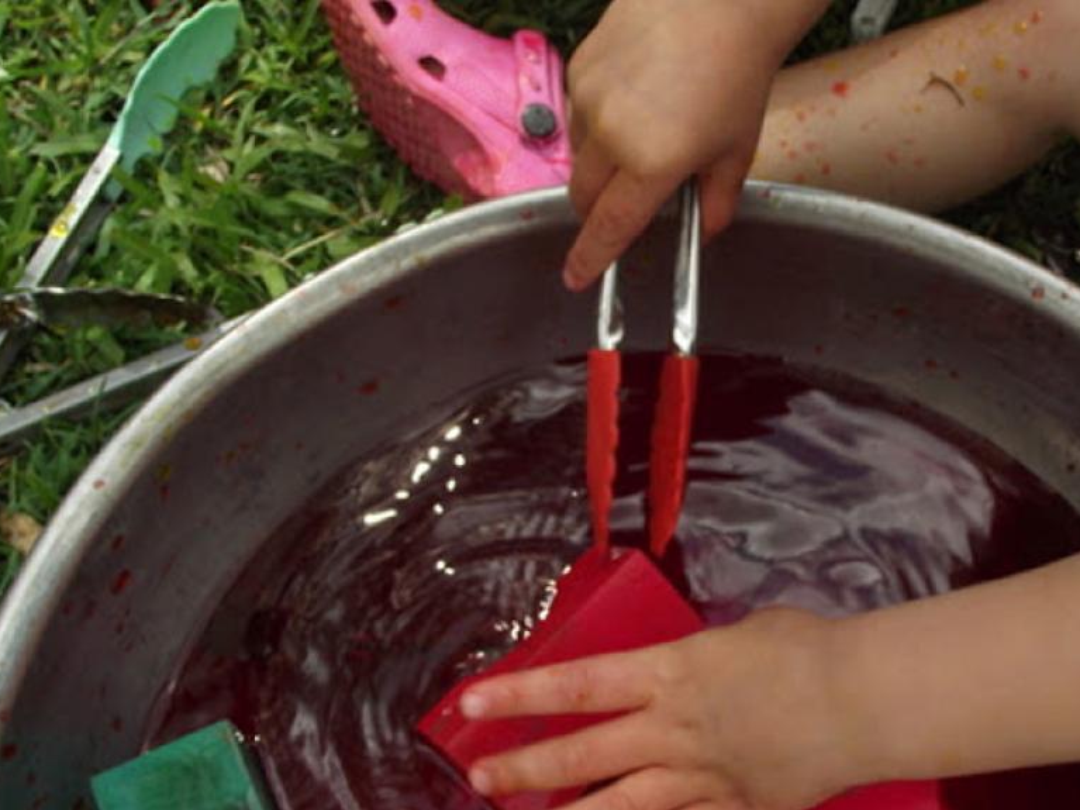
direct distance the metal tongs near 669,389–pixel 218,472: 0.17 metres
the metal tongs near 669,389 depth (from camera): 0.82 metres
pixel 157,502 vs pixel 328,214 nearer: pixel 157,502
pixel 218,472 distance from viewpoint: 0.86 metres
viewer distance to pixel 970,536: 0.91 metres
